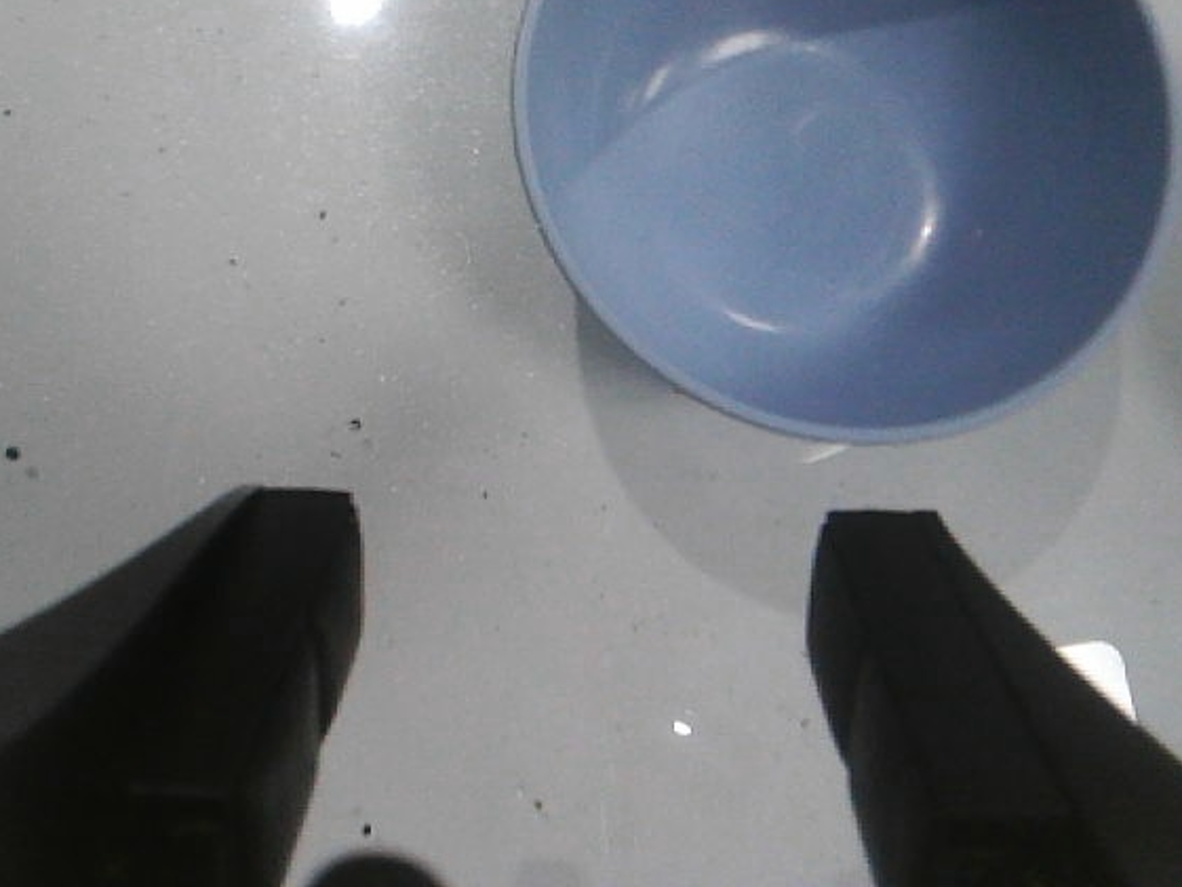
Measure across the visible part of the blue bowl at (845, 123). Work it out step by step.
True size ~ 13.0 cm
Edge pixels: (521, 159), (1170, 159)
Size in the image = 1170 - 521 = 649 px
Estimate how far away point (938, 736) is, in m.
0.079
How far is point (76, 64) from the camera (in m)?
0.261
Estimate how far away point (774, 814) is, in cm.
23.3
